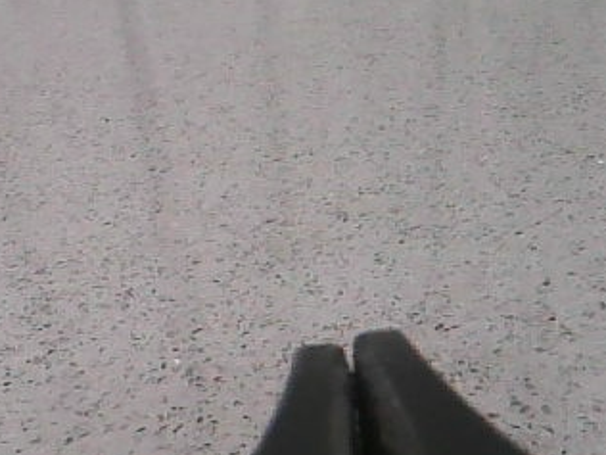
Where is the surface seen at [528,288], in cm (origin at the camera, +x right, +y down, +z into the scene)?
(7.2, 2.0, 30.7)

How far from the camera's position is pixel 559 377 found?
26.8 centimetres

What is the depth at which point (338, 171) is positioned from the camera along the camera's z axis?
0.40 metres

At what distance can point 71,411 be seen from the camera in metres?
0.27

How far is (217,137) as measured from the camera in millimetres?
443

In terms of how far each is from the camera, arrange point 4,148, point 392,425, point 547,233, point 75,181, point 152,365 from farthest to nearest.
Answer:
point 4,148 > point 75,181 > point 547,233 > point 152,365 > point 392,425

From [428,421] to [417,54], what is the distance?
1.452 ft

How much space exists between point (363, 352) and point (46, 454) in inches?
6.79

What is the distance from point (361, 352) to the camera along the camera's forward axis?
112 mm

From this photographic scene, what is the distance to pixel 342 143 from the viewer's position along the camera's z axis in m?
0.42

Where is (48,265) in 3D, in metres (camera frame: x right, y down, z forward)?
(-0.094, 0.014, 0.349)

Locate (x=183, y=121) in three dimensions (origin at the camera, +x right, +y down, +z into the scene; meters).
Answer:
(-0.059, -0.052, 0.462)

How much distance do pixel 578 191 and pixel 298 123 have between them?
141 mm

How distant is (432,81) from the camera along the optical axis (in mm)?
478

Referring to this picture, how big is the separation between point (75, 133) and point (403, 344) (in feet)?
1.25

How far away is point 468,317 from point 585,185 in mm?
100

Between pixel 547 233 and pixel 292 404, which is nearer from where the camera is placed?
pixel 292 404

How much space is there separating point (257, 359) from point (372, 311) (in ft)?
0.14

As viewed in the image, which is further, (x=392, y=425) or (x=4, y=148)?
(x=4, y=148)

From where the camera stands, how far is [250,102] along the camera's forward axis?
0.48m

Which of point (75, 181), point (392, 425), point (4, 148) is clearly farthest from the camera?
point (4, 148)

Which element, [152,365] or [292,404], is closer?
[292,404]

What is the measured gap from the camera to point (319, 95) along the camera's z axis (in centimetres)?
47.6
